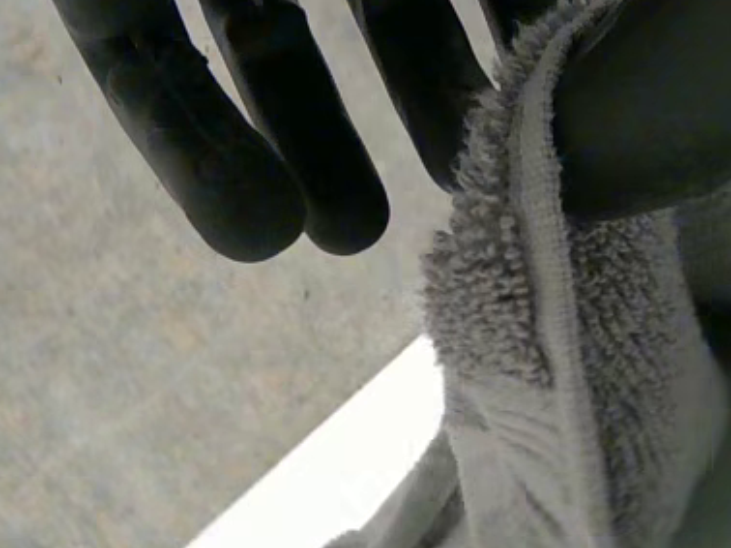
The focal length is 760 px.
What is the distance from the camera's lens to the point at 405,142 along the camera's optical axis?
717 millimetres

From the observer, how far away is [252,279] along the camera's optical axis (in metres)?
0.705

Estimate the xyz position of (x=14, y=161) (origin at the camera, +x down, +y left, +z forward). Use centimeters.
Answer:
(-9.4, 29.0, 67.3)

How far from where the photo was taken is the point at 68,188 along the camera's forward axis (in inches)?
26.76

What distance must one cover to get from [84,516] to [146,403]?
108mm

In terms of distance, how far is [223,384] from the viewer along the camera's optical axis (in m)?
0.706

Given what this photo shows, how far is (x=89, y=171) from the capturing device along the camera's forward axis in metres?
0.681

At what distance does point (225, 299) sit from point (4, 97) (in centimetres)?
24.5

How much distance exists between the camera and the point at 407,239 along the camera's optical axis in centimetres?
72.4

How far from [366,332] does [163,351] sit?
0.590 feet

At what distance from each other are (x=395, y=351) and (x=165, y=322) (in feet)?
0.681

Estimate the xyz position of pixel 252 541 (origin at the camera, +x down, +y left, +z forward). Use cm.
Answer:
(19.7, 8.2, 57.9)

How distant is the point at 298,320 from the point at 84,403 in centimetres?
19.4

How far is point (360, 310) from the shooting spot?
2.363 feet

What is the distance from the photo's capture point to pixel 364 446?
57.2 cm

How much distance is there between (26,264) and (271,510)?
11.58 inches

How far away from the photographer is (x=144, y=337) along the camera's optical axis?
0.695m

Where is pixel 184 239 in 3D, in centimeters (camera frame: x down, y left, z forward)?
(-3.1, 15.7, 69.5)
